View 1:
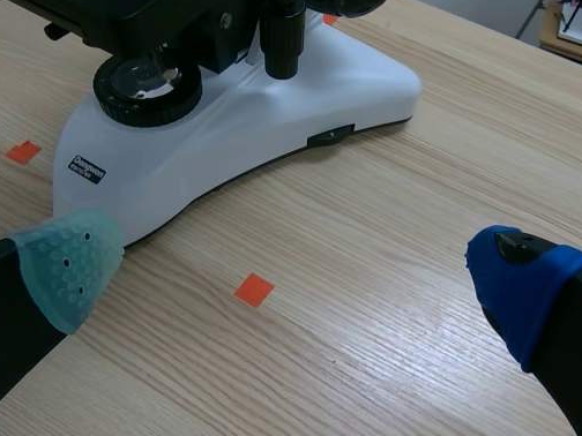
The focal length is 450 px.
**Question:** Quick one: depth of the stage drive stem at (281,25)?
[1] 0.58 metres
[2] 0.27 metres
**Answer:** [2]

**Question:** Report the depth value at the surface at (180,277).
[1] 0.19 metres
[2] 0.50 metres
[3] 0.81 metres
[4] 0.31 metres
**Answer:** [4]

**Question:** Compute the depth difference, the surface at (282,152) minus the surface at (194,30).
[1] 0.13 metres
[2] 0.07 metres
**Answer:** [2]

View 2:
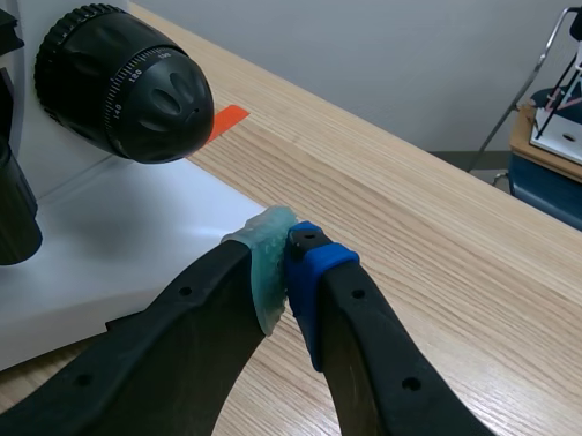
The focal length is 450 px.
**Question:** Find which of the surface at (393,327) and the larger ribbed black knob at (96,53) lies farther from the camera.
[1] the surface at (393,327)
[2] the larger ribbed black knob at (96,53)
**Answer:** [2]

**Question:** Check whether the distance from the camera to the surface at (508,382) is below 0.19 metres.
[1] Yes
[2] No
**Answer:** [2]

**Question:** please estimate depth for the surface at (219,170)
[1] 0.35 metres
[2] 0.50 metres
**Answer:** [1]

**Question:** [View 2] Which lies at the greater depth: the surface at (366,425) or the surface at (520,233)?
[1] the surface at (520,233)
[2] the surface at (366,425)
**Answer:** [1]

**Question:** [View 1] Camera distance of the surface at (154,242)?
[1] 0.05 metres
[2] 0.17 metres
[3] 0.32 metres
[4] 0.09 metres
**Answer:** [3]

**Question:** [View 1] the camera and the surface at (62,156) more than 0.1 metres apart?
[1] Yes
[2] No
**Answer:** [1]

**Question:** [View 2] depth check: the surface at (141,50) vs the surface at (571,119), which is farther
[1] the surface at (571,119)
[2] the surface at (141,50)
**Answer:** [1]

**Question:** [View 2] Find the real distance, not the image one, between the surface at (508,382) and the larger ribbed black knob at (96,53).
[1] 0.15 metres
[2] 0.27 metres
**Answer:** [2]

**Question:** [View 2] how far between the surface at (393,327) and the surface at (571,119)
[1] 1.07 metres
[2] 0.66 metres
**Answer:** [1]

